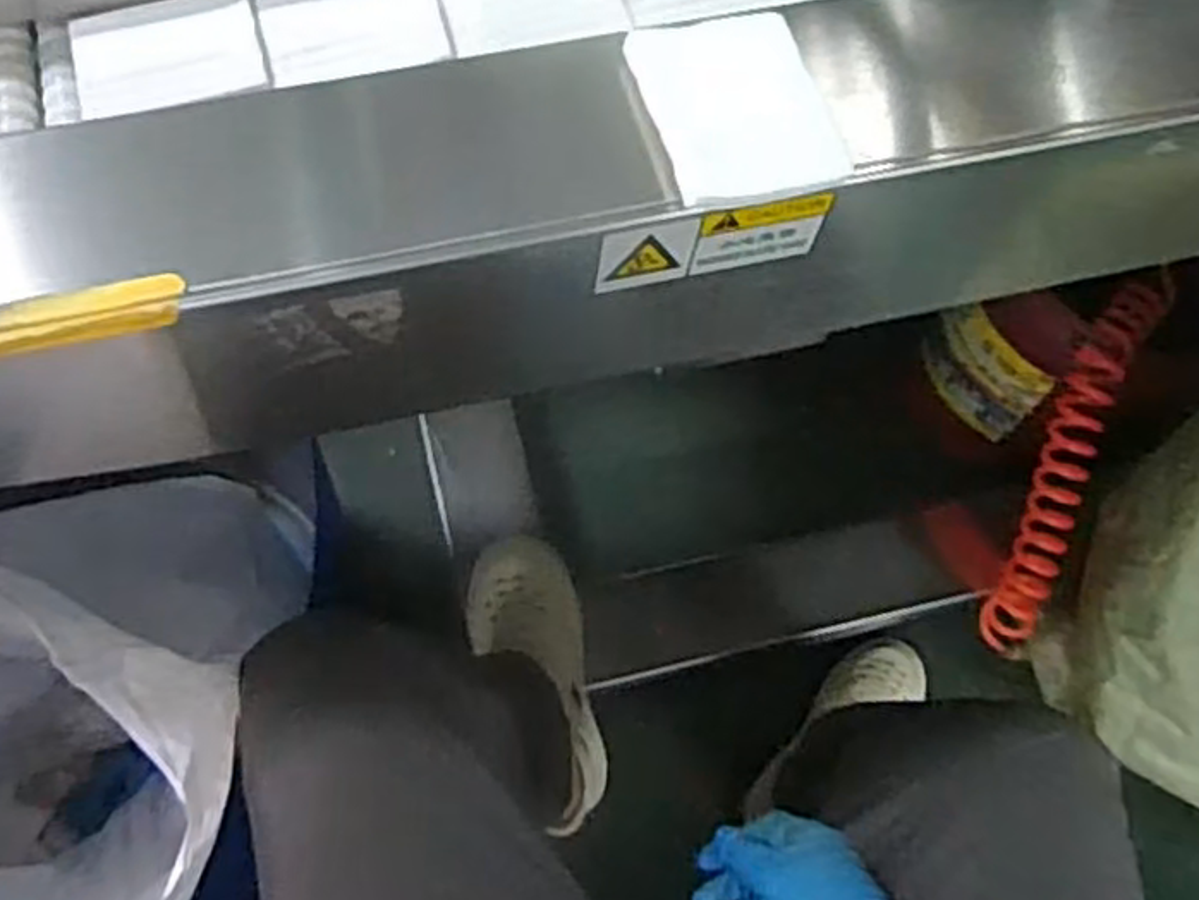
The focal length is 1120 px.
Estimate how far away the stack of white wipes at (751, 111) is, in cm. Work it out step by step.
Edge pixels: (703, 22), (777, 200)
Physical size ≈ 8.1 cm
Apparent size = √((777 - 703)² + (200 - 22)²) = 193 px
Distance = focal length × physical size / apparent size = 1120 × 8.1 / 193 = 47.0 cm
